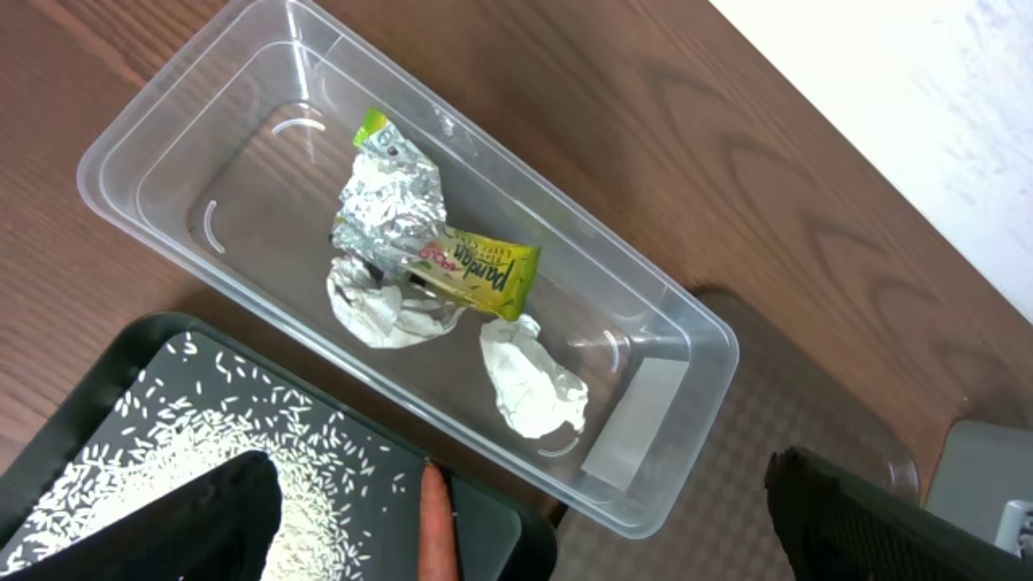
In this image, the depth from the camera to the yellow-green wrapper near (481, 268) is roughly 32 centimeters.
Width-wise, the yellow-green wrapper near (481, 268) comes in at 7 centimeters.
